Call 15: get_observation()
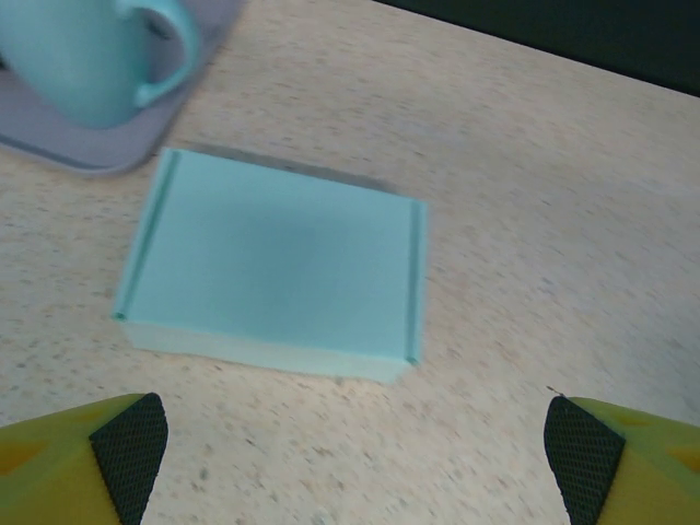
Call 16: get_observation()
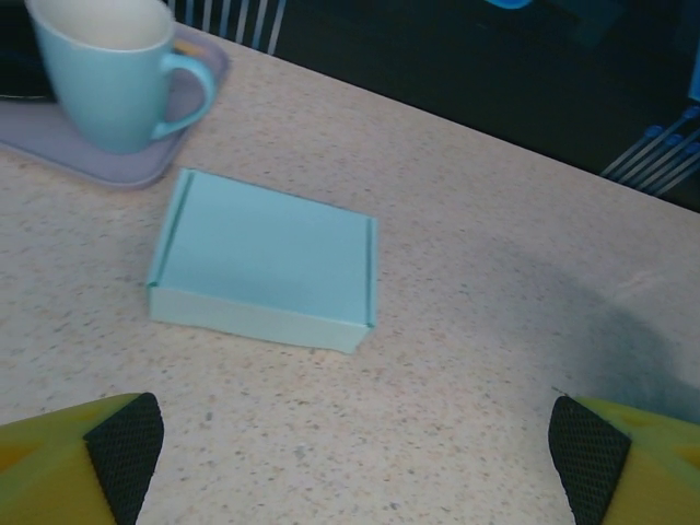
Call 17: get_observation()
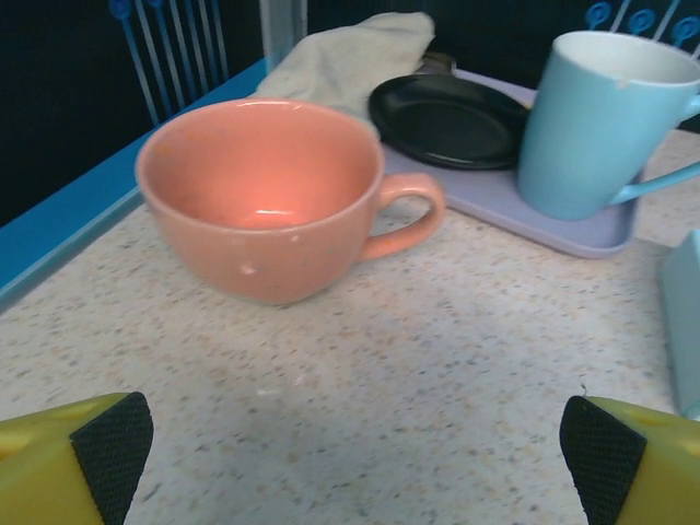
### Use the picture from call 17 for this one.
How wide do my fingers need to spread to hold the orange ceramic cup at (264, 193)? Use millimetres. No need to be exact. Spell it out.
one hundred twelve millimetres

